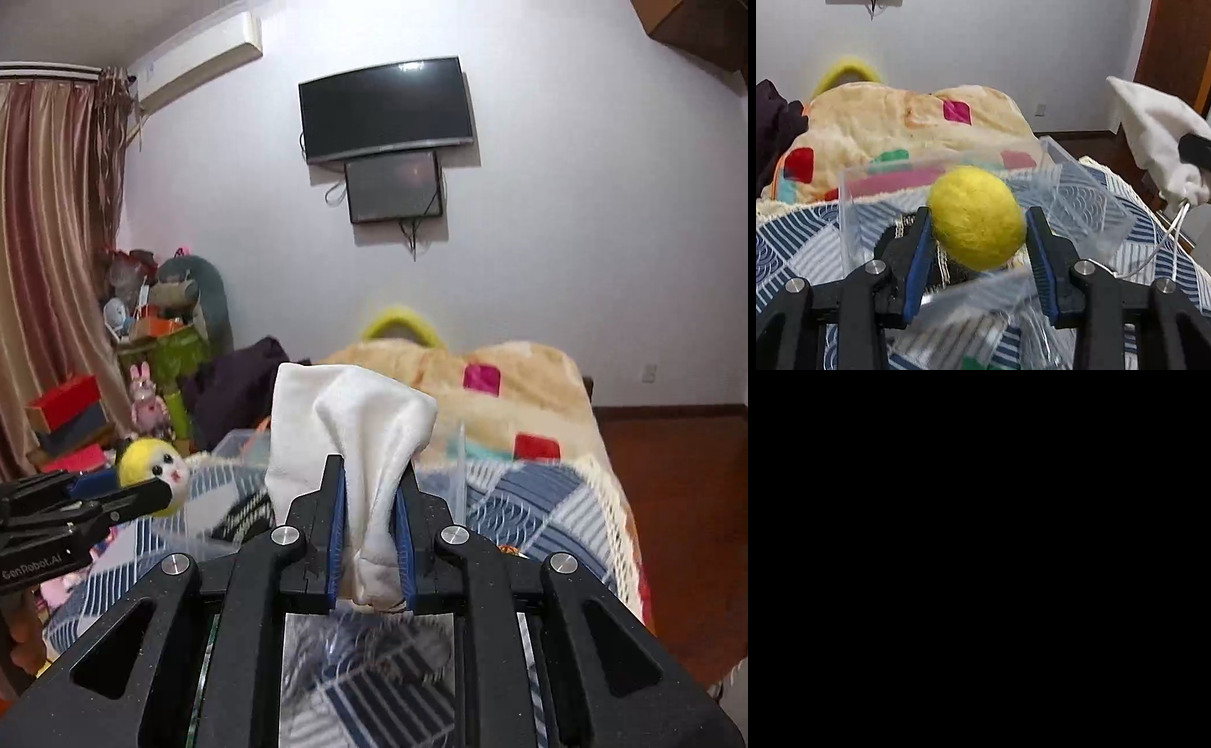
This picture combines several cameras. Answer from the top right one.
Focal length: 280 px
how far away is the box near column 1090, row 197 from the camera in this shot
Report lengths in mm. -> 290 mm
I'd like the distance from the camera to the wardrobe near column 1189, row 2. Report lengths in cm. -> 129.0 cm
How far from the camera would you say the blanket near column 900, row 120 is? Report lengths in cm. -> 69.9 cm
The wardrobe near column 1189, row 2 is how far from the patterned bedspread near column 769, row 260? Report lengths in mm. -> 2490 mm
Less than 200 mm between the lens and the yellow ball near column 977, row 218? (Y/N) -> Y
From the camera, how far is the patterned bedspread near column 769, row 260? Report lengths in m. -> 0.233 m
